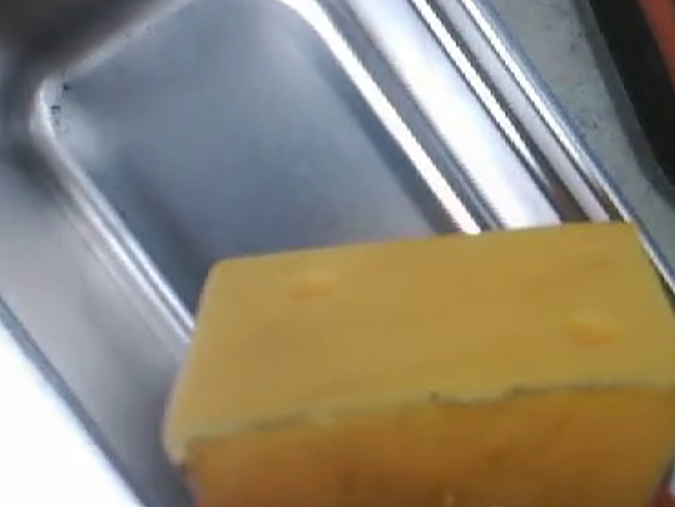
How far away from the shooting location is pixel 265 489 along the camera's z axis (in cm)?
8.3

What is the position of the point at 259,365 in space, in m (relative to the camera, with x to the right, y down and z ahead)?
(-0.007, 0.011, 0.086)

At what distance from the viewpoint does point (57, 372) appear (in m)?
0.15

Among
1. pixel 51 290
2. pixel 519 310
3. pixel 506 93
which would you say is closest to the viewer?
pixel 519 310

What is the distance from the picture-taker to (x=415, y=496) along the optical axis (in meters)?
0.08

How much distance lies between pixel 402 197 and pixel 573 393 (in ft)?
0.39

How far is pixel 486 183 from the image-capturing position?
0.601 feet

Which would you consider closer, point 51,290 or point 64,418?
point 64,418

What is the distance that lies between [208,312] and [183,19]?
112 mm

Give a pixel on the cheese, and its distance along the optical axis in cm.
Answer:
(446,396), 7.8 cm

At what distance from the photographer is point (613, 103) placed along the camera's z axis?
19.0 centimetres

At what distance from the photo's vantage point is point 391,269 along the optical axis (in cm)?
9.4

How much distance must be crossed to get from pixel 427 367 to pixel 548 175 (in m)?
0.07

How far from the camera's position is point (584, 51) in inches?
7.50

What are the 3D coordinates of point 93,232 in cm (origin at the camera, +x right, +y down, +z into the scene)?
(-4.9, -0.4, 18.9)

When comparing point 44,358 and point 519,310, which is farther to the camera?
point 44,358

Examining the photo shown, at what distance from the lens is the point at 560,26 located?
19.1 centimetres

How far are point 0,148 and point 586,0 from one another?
4.81 inches
